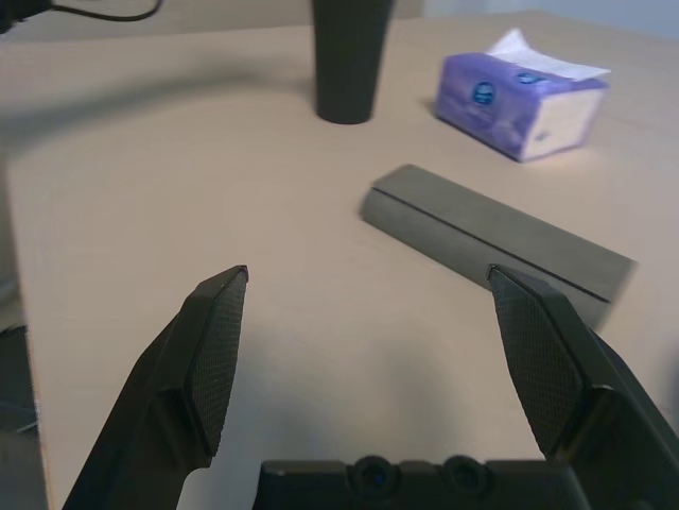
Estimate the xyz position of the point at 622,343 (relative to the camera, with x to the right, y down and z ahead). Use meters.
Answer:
(0.157, 0.048, 0.225)

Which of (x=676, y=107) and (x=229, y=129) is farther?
(x=676, y=107)

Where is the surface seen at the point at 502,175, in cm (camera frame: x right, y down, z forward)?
(14.7, -7.0, 36.3)

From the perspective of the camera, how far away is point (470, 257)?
0.245 meters

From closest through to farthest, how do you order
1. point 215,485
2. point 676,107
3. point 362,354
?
1. point 215,485
2. point 362,354
3. point 676,107

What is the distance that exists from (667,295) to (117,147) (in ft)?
1.410

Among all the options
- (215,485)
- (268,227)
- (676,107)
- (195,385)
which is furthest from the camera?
(676,107)

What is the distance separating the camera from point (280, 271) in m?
0.257

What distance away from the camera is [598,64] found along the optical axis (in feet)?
2.153

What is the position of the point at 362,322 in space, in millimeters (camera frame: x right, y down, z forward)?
(16, 37, 229)

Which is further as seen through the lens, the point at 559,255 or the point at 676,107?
the point at 676,107

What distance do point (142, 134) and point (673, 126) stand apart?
0.567 m

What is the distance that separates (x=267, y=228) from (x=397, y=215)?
0.089 meters

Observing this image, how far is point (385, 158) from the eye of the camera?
0.376 metres

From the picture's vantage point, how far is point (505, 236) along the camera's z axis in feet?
0.805

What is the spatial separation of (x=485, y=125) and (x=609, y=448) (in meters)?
0.371

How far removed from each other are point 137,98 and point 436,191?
35.4 centimetres

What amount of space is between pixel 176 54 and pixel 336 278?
486mm

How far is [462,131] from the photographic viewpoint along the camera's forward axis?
1.418 ft

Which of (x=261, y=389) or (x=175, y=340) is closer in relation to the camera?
(x=175, y=340)

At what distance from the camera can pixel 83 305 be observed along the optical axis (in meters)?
0.228

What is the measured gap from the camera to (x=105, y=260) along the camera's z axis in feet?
0.839

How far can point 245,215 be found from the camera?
0.300 m
